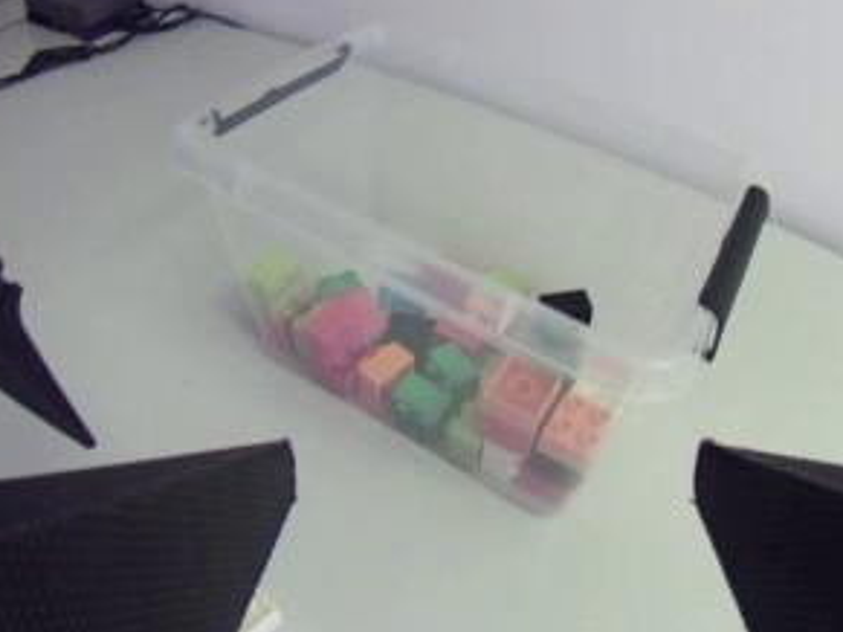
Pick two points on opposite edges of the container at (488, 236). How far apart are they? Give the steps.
Physical size ≈ 22.5 cm
Edges: (371, 413), (517, 78)
Apparent size = sqrt((517 - 371)^2 + (413 - 78)^2) = 365 px
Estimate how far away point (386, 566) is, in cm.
33.8
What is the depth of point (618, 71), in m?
0.63
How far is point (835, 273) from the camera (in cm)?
57.5
